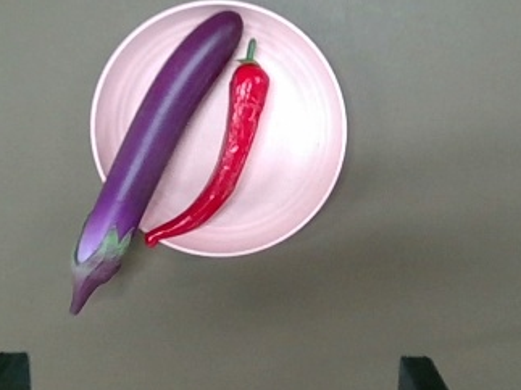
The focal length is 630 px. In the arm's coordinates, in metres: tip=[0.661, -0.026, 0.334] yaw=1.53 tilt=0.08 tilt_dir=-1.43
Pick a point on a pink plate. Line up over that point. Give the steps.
Pink plate: at (304, 144)
Where the gripper would land: (278, 167)
Gap right in the image ≈ 0.020 m
Gap up in the image ≈ 0.019 m
Image right, in the arm's axes = (cos(yaw), sin(yaw)) = (cos(1.53), sin(1.53)) = (0.041, 0.999)
Image up, in the arm's axes = (-sin(yaw), cos(yaw)) = (-0.999, 0.041)
Move = gap right × image right + gap up × image up = 0.020 × (0.041, 0.999) + 0.019 × (-0.999, 0.041) = (-0.018, 0.021) m
Target = tip + move = (0.661, -0.026) + (-0.018, 0.021) = (0.643, -0.005) m
Length of the move = √((-0.018)² + 0.021²) = 0.028 m
Lined up before the move (within 0.02 m)? 0.028 ≥ 0.02, so no
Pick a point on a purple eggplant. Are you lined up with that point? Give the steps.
Purple eggplant: at (158, 134)
Where the gripper would land: (278, 167)
Gap right in the image ≈ -0.084 m
Gap up in the image ≈ 0.033 m
Image right, in the arm's axes = (cos(yaw), sin(yaw)) = (cos(1.53), sin(1.53)) = (0.041, 0.999)
Image up, in the arm's axes = (-sin(yaw), cos(yaw)) = (-0.999, 0.041)
Move = gap right × image right + gap up × image up = -0.084 × (0.041, 0.999) + 0.033 × (-0.999, 0.041) = (-0.036, -0.083) m
Target = tip + move = (0.661, -0.026) + (-0.036, -0.083) = (0.625, -0.109) m
Length of the move = √((-0.036)² + (-0.083)²) = 0.090 m
Lined up (within 0.02 m)? 0.090 ≥ 0.02, so no
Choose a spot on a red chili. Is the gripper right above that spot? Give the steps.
Red chili: at (233, 144)
Where the gripper would land: (278, 167)
Gap right in the image ≈ -0.033 m
Gap up in the image ≈ 0.022 m
Image right, in the arm's axes = (cos(yaw), sin(yaw)) = (cos(1.53), sin(1.53)) = (0.041, 0.999)
Image up, in the arm's axes = (-sin(yaw), cos(yaw)) = (-0.999, 0.041)
Move = gap right × image right + gap up × image up = -0.033 × (0.041, 0.999) + 0.022 × (-0.999, 0.041) = (-0.023, -0.032) m
Target = tip + move = (0.661, -0.026) + (-0.023, -0.032) = (0.638, -0.058) m
Length of the move = √((-0.023)² + (-0.032)²) = 0.039 m
Lined up (within 0.02 m)? 0.039 ≥ 0.02, so no
